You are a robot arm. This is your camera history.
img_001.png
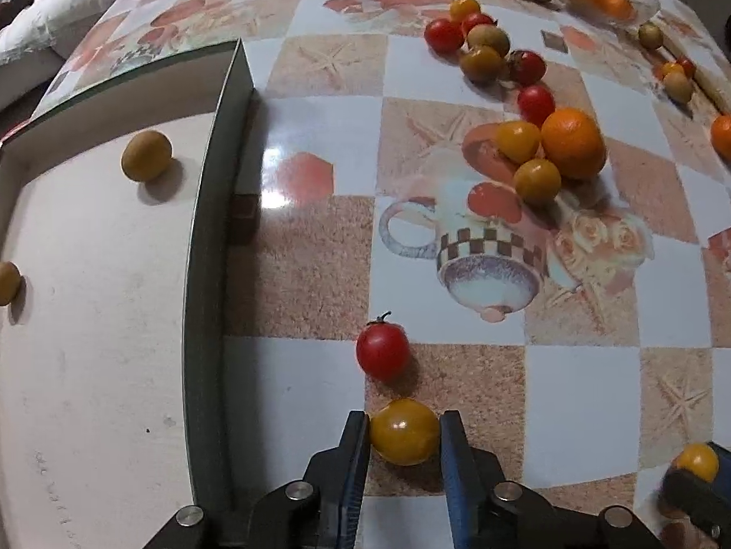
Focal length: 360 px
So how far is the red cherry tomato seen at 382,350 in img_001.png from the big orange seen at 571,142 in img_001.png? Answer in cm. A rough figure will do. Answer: 12 centimetres
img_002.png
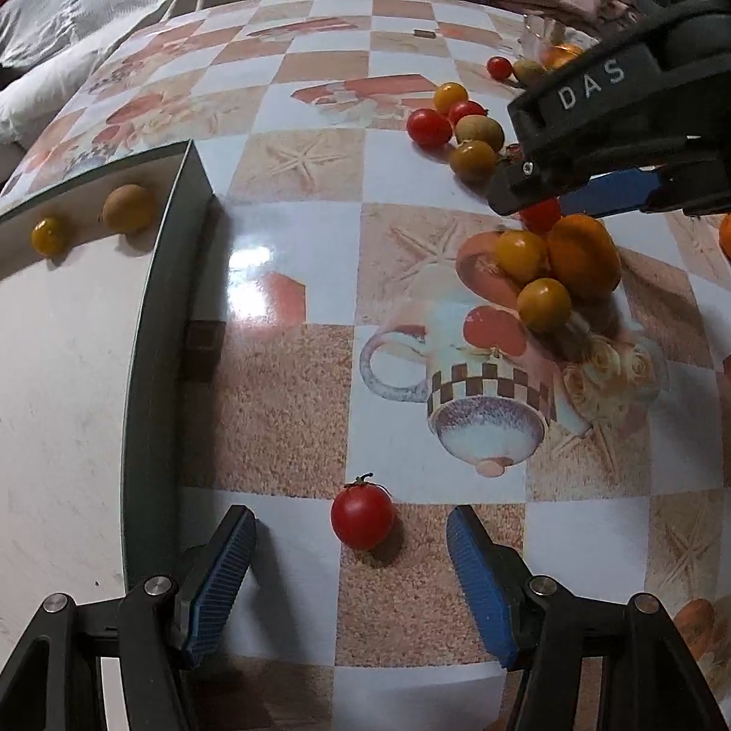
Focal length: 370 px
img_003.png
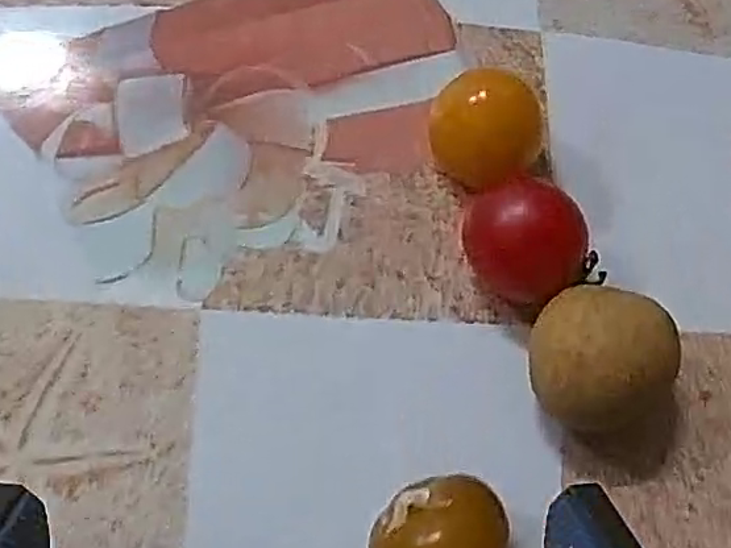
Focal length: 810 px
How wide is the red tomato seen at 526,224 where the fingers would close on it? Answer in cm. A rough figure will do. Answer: 2 centimetres
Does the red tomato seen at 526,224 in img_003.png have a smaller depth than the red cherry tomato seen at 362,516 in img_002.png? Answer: nope
